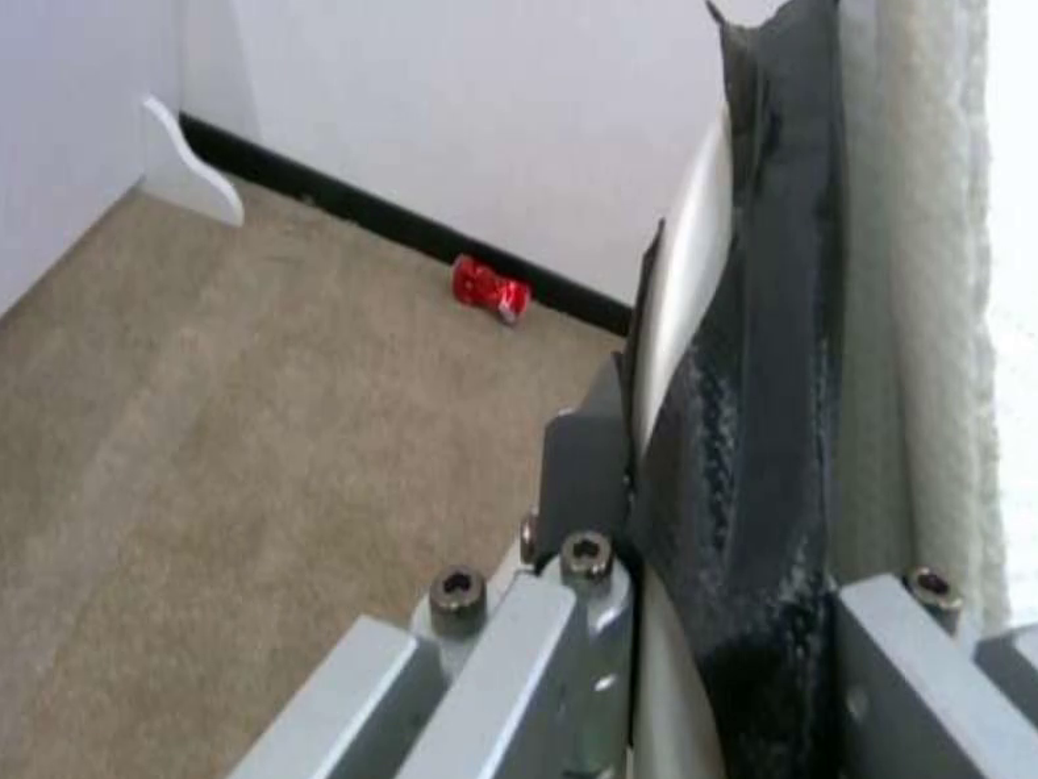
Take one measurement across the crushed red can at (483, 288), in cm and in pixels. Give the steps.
Real span ~ 13.5 cm
Edges: (451, 273), (526, 308)
Span in pixels = sqrt((526 - 451)**2 + (308 - 273)**2) = 83 px
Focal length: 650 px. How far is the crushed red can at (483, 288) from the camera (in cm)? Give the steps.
Distance = focal length * real span / span in pixels = 650 * 13.5 / 83 = 105.7 cm
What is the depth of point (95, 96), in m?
0.80
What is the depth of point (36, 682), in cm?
56.5
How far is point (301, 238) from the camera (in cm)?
104.6
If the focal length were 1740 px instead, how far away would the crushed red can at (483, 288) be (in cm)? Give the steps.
Distance = focal length * real span / span in pixels = 1740 * 13.5 / 83 = 283.0 cm
